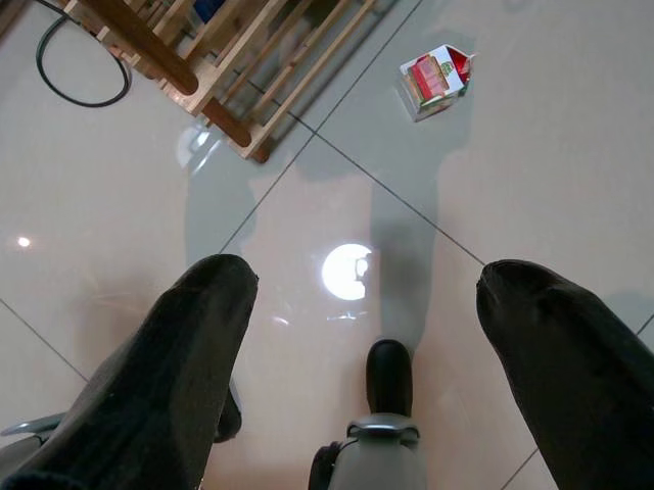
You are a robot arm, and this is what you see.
<question>In this image, is the small carton at column 434, row 79 narrower than 5.3cm? Answer yes or no.</question>
<answer>No.</answer>
<question>depth from camera for the small carton at column 434, row 79
Use cm.</question>
<answer>59.8</answer>
